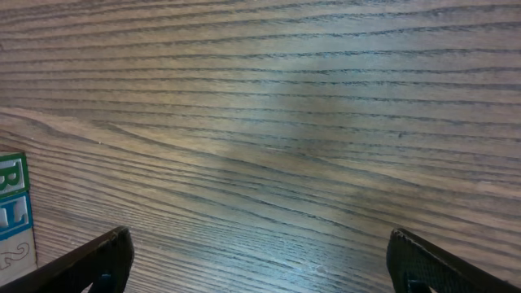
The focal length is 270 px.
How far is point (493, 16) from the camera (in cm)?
12.8
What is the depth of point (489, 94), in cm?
13.4
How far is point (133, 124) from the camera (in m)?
0.176
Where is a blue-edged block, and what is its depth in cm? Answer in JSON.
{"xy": [15, 203], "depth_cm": 19.5}
